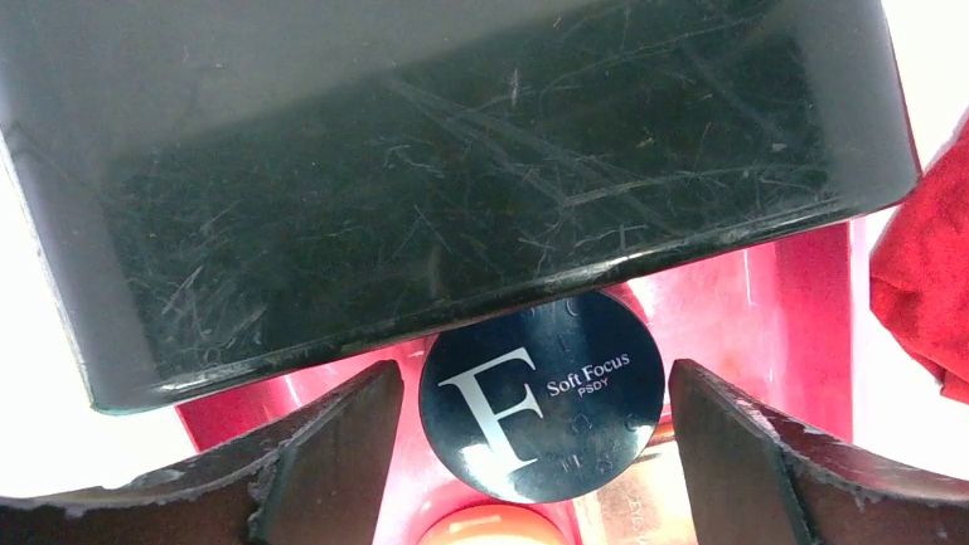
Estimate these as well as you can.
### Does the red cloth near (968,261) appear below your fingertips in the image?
no

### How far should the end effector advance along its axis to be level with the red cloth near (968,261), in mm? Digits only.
111

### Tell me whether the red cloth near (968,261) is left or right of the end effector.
right

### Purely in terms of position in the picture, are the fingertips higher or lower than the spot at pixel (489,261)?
lower

